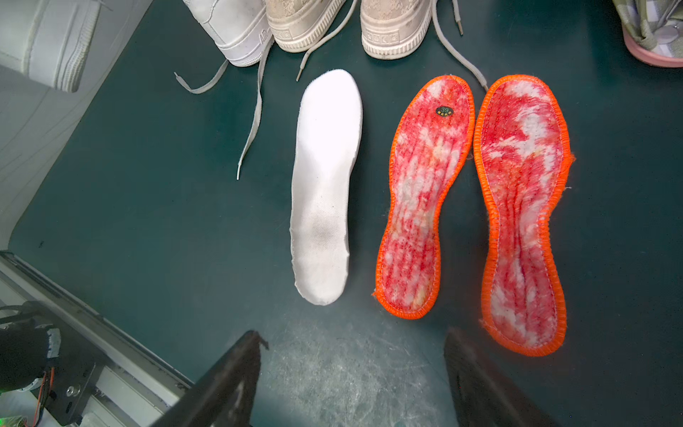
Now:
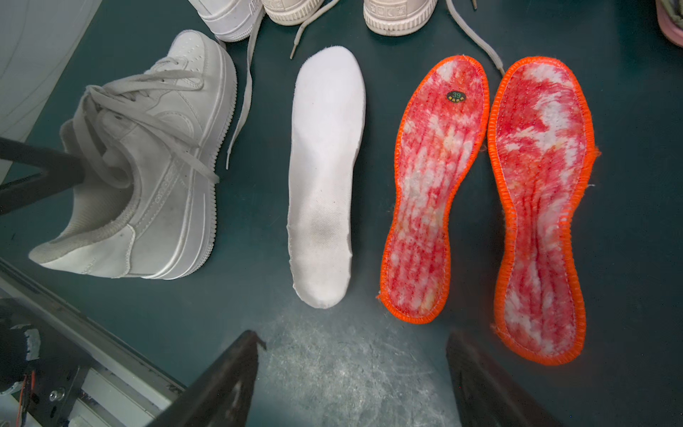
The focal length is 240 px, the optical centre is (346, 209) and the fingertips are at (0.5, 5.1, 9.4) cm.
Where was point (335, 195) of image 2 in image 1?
[334, 201]
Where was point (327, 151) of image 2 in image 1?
[328, 162]
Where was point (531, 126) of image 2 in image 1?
[513, 136]
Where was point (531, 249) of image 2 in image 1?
[515, 248]
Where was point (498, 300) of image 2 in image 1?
[484, 295]
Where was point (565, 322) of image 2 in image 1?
[547, 315]
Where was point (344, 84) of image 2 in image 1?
[344, 102]
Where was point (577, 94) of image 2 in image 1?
[554, 107]
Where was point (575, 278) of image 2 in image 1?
[554, 272]
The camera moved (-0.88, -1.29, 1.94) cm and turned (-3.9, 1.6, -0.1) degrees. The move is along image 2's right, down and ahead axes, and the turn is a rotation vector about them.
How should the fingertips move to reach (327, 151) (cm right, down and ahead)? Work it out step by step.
In image 1: (328, 162)
Lens distortion: small
Corrected for the turn = (328, 162) rotated by (3.9, -1.6, 0.1) degrees = (321, 145)
Shift in x = 321 - 327 = -6 px, too small to triangulate
Estimated depth ~ 23.8 cm
Right of the camera ~ -1.9 cm
Down from the camera ~ -5.3 cm
Offset = (right, down, depth) - fingertips = (-1.9, -5.3, 23.8) - (0.5, 5.1, 9.4) = (-2.4, -10.4, 14.4) cm
Between the fingers? no
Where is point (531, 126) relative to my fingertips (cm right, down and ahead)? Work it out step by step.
In image 1: (513, 136)
Lens distortion: small
Corrected for the turn = (513, 136) rotated by (3.9, -1.6, 0.1) degrees = (507, 120)
Shift in x = 507 - 531 = -24 px
Pixels from centre = 507 - 346 = 161 px
Depth = (focal length * move right - pixels from centre * move ahead) / shift = (240 * (-0.88) - 161 * 1.94) / (-24) = (-211.2 - 312.34) / (-24) = -523.54 / (-24) = 21.8 cm
Right of the camera ~ 16.8 cm
Down from the camera ~ -7.0 cm
Offset = (right, down, depth) - fingertips = (16.8, -7.0, 21.8) - (0.5, 5.1, 9.4) = (16.3, -12.1, 12.4) cm
Between the fingers? no
